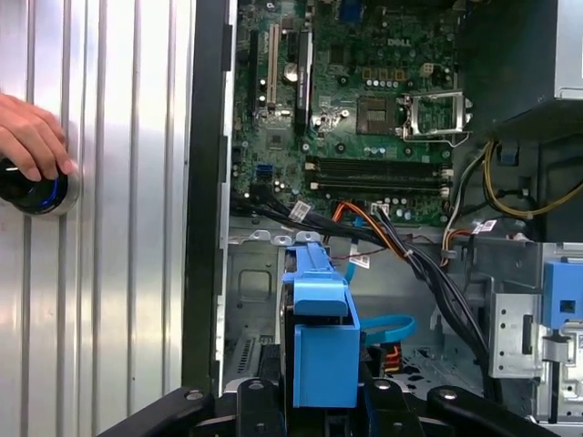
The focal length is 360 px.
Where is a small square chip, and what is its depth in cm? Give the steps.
Location: (375, 113)
Endpoints: (356, 115), (394, 115)
Span in the image = 394 − 356 = 38 px
Real span ≈ 4.2 cm
Distance from the camera = focal length × real span ÷ span in the image = 360 × 4.2 ÷ 38 = 39.8 cm
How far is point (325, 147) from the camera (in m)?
0.40
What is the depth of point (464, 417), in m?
0.10
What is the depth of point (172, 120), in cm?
41.3
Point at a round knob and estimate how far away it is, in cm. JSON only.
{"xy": [47, 196], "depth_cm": 37.6}
